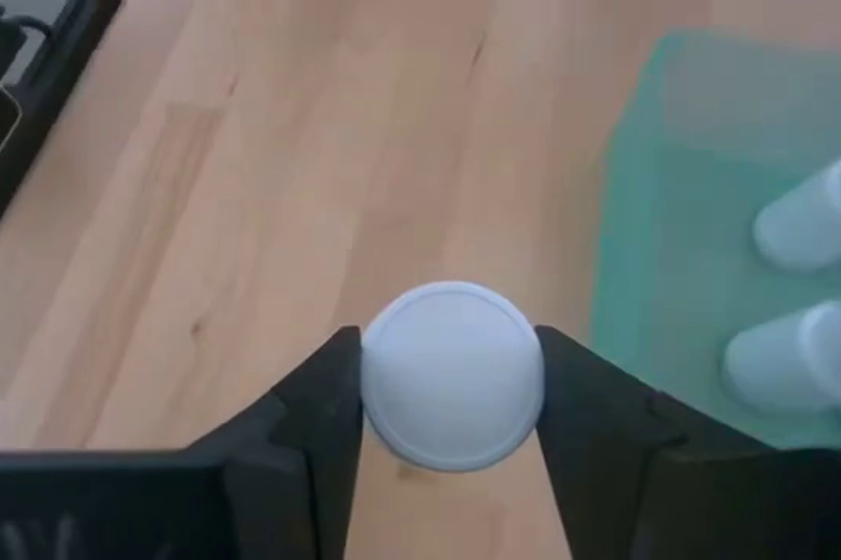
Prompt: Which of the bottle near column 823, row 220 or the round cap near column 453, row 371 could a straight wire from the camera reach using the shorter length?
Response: The round cap.

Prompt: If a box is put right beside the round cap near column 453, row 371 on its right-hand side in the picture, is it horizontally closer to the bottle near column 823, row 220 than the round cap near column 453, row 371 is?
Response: Yes.

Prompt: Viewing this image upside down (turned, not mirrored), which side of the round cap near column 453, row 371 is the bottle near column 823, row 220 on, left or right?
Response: Left.

